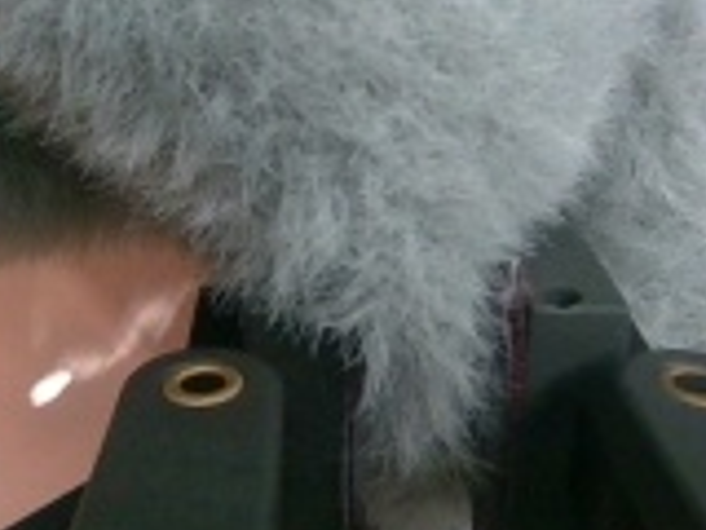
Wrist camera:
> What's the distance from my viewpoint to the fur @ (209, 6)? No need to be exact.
3 inches.
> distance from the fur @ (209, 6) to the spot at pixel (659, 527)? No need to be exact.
2 inches.
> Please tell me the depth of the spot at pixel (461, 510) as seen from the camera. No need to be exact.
4 inches.
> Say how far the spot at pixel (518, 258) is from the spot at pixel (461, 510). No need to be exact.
1 inch.
